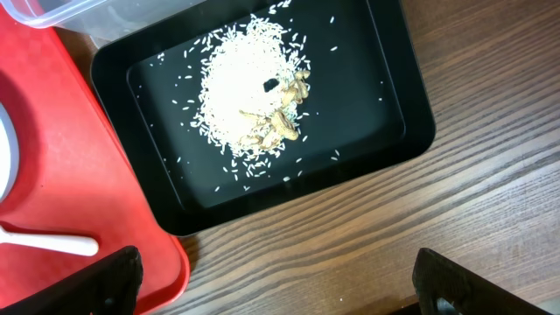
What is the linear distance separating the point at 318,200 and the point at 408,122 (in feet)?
0.390

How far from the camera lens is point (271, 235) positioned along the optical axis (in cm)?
30.9

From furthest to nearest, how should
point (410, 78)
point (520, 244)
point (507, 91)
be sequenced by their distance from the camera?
point (520, 244) > point (507, 91) > point (410, 78)

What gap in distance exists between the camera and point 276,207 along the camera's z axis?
0.996ft

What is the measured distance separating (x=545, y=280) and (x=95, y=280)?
420 millimetres

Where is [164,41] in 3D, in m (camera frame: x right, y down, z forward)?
(-0.106, -0.109, 0.266)

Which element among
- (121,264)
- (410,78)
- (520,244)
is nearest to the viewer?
(121,264)

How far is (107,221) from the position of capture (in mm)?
313

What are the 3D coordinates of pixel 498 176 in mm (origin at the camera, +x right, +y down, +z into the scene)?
(226, 20, 287)

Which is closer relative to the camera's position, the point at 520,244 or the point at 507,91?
the point at 507,91

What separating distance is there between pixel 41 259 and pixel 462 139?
48.0 centimetres

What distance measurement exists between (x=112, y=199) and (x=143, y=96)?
0.386ft

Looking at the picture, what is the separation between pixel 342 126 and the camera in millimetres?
283

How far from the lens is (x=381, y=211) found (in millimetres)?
299

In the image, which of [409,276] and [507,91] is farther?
[409,276]

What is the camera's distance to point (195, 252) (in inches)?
12.48

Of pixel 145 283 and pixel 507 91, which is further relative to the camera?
pixel 145 283

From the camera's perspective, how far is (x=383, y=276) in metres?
0.312

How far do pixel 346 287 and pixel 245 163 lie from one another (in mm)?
179

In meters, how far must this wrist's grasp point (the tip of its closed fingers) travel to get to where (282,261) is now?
0.234

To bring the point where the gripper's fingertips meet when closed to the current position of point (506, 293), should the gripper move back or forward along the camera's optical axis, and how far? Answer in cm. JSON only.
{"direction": "back", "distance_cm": 3.1}

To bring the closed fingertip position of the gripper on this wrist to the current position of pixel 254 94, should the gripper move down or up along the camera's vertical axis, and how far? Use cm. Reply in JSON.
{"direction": "up", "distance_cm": 9.5}

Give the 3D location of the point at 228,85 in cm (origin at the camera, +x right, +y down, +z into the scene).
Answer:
(-4.7, -7.0, 27.9)

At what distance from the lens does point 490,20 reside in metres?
0.263

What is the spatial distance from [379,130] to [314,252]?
14.7 centimetres

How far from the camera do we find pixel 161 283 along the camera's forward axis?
0.324 metres

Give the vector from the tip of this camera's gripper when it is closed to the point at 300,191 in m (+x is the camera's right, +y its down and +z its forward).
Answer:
(0.023, -0.001, 0.188)
